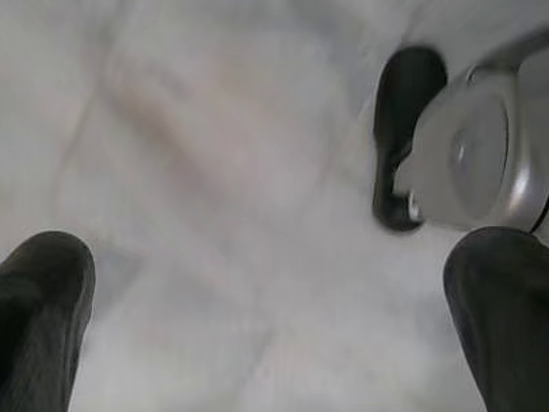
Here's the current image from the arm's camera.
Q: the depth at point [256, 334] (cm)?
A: 60.6 centimeters
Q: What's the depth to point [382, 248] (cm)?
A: 58.8 centimeters
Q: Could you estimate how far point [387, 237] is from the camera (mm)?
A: 587 millimeters
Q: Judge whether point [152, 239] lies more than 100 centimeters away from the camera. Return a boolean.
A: false
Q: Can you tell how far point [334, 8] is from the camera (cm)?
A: 55.4 centimeters
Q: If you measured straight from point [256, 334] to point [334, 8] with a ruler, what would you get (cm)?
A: 35.0 centimeters
